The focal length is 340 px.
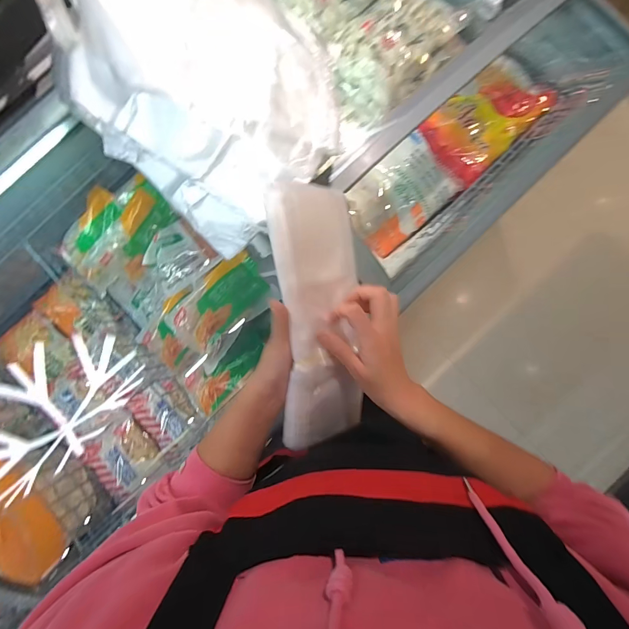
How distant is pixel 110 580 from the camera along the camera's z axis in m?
0.229

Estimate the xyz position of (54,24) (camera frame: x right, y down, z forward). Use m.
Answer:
(-0.378, -0.422, 0.502)

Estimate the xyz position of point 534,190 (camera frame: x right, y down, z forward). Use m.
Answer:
(1.280, -0.724, 2.009)

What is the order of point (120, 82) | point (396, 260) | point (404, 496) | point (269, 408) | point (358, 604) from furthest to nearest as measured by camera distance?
point (396, 260), point (120, 82), point (269, 408), point (404, 496), point (358, 604)

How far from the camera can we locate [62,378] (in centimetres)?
103.8

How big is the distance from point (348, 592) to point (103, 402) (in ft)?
3.311

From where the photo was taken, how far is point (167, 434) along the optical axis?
1000 millimetres

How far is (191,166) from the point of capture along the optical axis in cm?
50.5

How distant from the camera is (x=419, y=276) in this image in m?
0.742

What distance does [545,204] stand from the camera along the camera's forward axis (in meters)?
2.046

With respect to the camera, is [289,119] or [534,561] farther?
[289,119]

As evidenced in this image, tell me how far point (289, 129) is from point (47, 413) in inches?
41.96

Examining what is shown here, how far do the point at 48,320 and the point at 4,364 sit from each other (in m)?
0.166

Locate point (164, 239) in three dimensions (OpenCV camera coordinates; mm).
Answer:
(-390, -196, 897)

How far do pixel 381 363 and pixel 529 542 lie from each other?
0.654 ft

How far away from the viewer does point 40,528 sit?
0.795m

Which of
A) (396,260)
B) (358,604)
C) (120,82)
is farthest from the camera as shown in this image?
(396,260)

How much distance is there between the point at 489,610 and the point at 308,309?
0.267m

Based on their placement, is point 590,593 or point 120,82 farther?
point 120,82

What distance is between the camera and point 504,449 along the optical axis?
39.1 centimetres

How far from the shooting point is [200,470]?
389mm

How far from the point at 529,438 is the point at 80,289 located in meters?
1.900

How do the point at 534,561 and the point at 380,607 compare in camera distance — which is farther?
the point at 534,561
